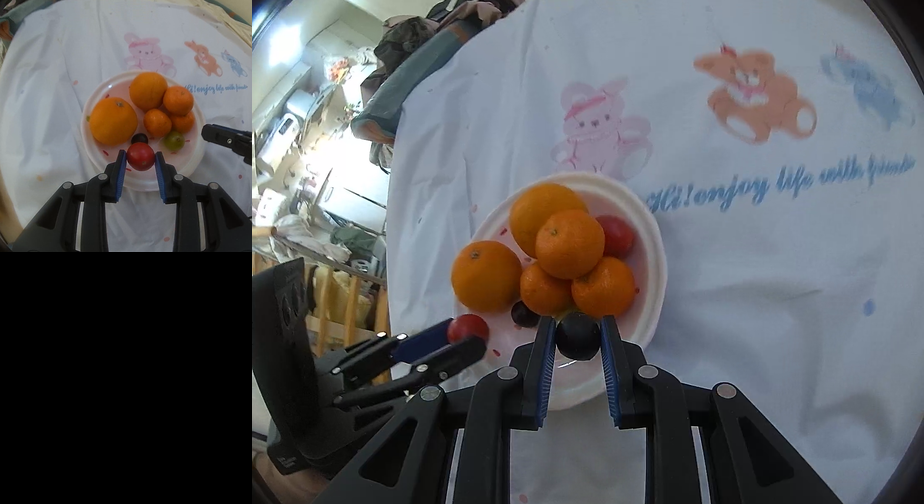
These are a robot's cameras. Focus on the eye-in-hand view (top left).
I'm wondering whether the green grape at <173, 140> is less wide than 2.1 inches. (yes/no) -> yes
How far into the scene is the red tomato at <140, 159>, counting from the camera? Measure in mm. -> 109
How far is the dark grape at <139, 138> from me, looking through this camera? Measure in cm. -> 16.8
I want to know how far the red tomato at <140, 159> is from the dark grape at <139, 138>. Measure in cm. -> 6.0
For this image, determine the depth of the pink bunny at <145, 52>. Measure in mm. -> 238
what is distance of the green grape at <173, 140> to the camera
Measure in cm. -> 16.4
